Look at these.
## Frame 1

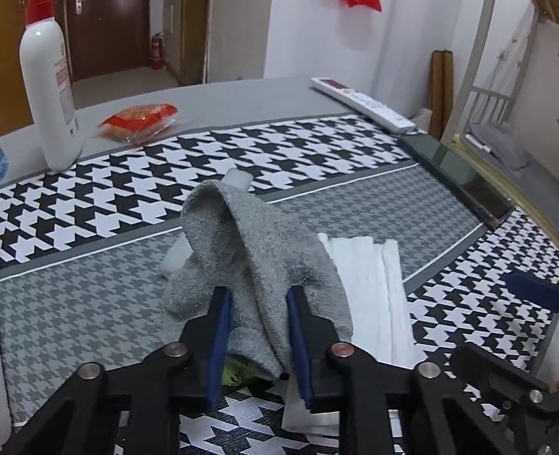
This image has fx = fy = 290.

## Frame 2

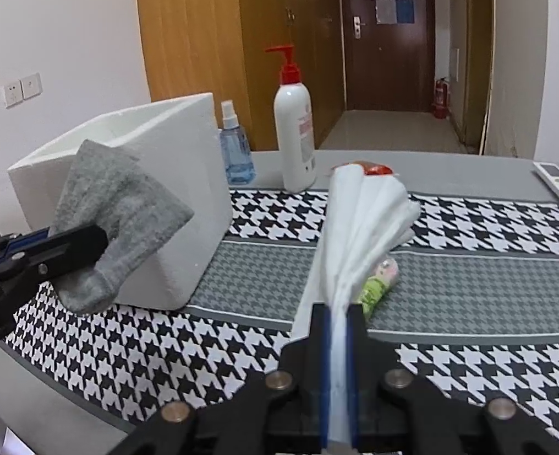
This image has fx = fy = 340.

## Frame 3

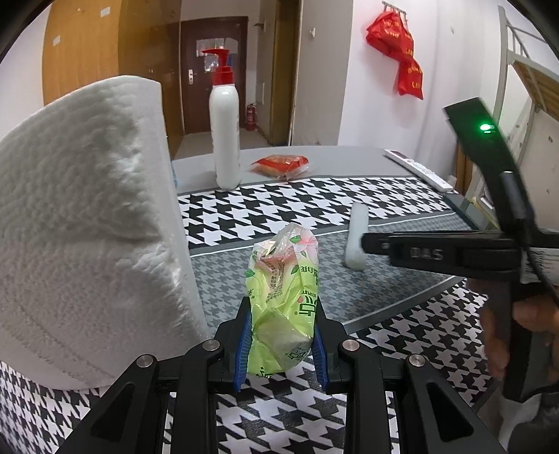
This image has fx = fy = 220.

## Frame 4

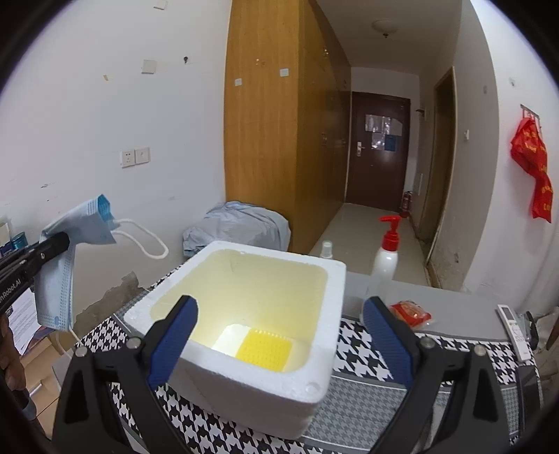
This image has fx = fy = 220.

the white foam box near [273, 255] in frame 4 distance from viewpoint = 264 mm
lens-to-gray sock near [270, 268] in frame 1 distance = 108 mm
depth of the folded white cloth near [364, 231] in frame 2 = 131 mm
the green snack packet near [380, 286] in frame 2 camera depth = 252 mm
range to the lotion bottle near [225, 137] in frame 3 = 262 mm
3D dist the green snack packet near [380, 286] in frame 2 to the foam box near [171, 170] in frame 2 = 199 mm
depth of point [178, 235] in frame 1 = 186 mm
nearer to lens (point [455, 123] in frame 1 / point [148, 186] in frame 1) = Point [148, 186] in frame 1
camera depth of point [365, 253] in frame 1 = 176 mm
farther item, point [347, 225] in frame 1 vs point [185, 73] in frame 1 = Point [185, 73] in frame 1
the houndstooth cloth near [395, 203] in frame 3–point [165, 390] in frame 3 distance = 350 mm
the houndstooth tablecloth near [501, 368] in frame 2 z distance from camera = 190 mm
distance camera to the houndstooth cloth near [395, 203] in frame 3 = 312 mm
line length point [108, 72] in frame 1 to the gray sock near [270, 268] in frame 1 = 3844 mm
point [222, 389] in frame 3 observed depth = 60 mm
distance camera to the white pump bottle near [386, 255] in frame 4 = 300 mm
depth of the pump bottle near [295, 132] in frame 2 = 422 mm
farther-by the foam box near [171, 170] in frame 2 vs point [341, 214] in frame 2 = 139 mm
